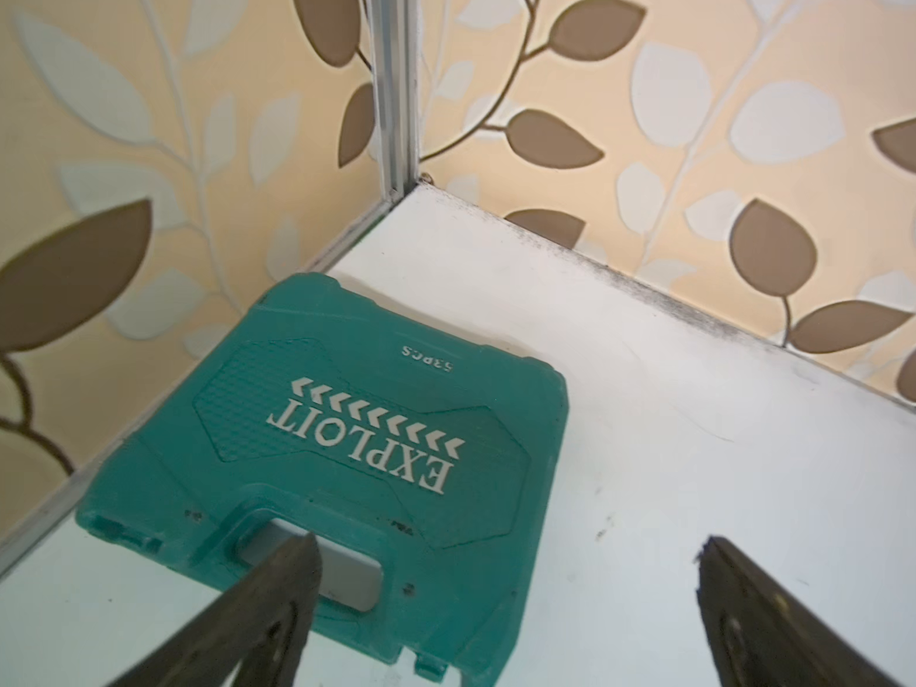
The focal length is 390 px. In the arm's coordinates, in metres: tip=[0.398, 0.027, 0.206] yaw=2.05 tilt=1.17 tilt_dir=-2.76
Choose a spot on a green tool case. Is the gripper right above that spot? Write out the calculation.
Green tool case: pixel (374, 422)
Where the gripper would land: (446, 621)
Gap right in the picture ~ -0.056 m
Gap up in the picture ~ 0.099 m
Picture right, in the arm's axes = (cos(yaw), sin(yaw)) = (cos(2.05), sin(2.05)) = (-0.461, 0.887)
Picture up, in the arm's axes = (-sin(yaw), cos(yaw)) = (-0.887, -0.461)
Move = gap right * picture right + gap up * picture up = -0.056 * (-0.461, 0.887) + 0.099 * (-0.887, -0.461) = (-0.062, -0.095) m
Target = tip + move = (0.398, 0.027) + (-0.062, -0.095) = (0.336, -0.068) m
Distance to move = sqrt((-0.062)**2 + (-0.095)**2) = 0.113 m
Lined up (within 0.02 m)? 0.113 >= 0.02, so no
